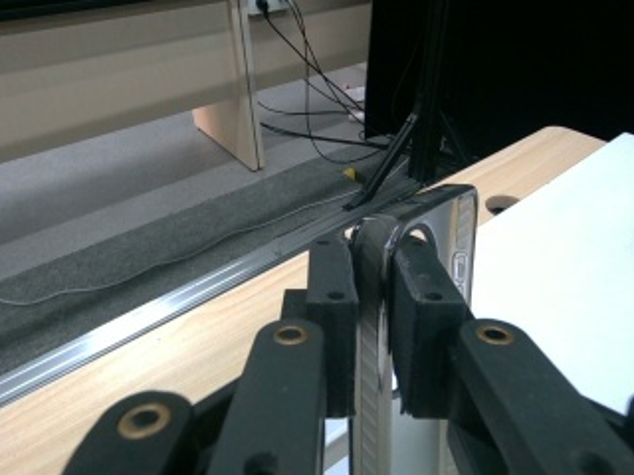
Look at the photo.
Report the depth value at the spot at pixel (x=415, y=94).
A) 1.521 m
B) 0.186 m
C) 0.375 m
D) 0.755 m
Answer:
A
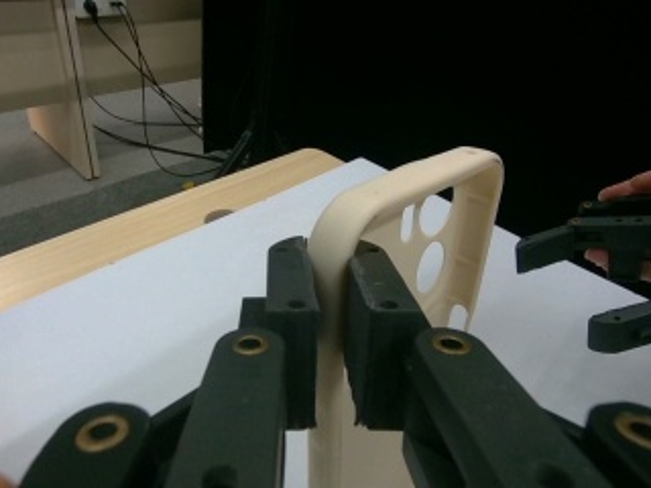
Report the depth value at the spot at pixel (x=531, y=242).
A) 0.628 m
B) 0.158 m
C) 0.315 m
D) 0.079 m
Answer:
C
